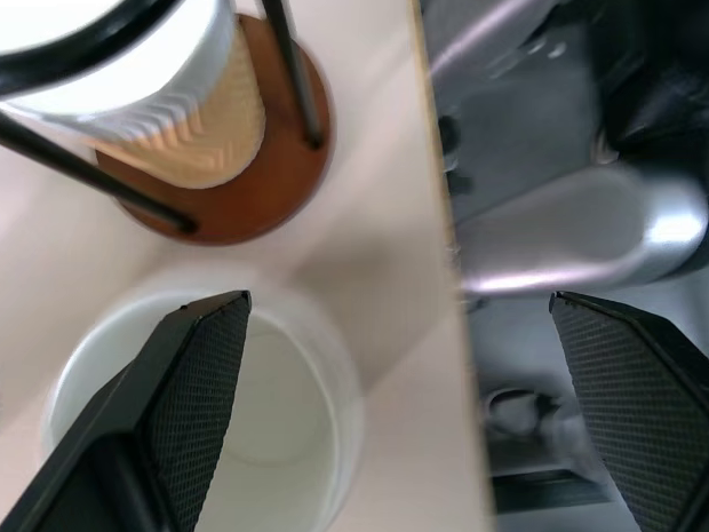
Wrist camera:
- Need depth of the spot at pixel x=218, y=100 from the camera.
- Depth: 132 mm.
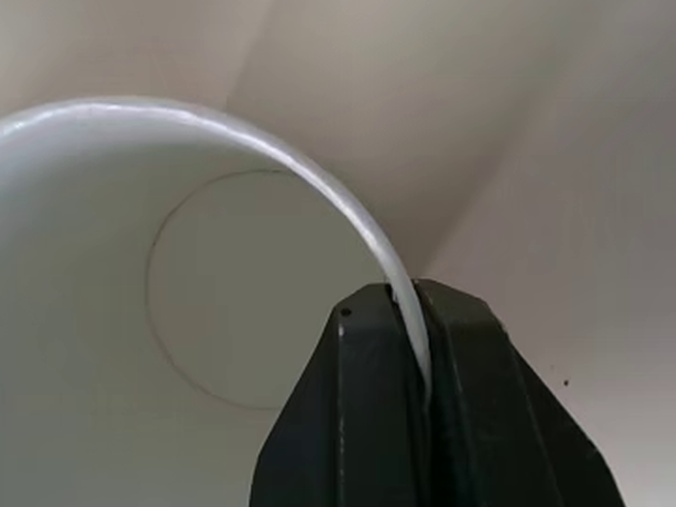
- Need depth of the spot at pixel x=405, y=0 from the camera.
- Depth: 150 mm.
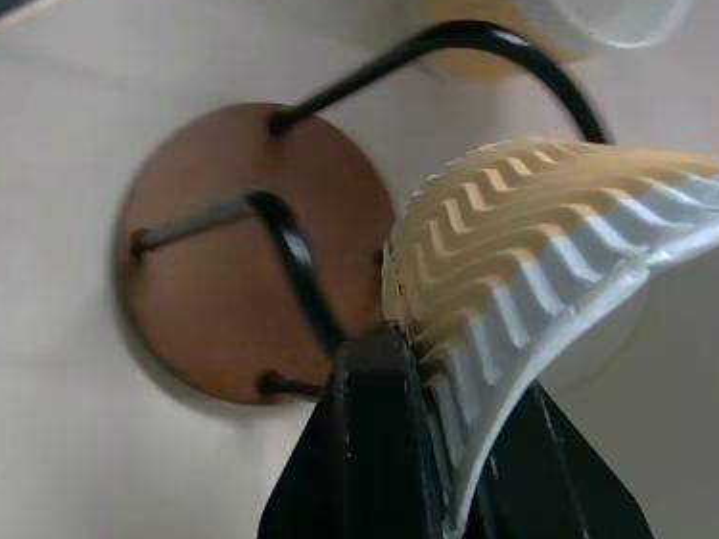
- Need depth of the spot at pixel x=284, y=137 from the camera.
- Depth: 273 mm.
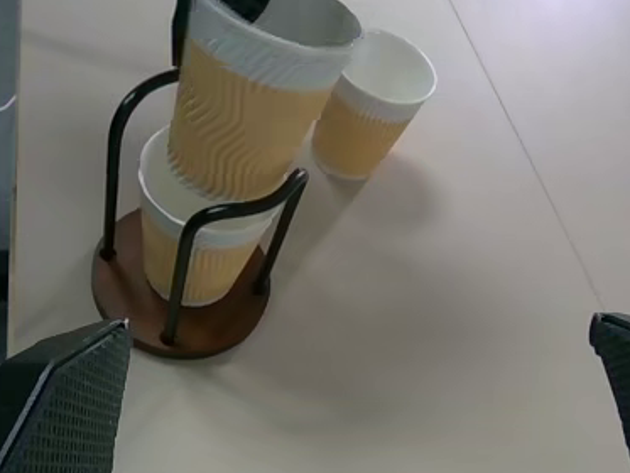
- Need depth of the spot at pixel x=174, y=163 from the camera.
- Depth: 302 mm.
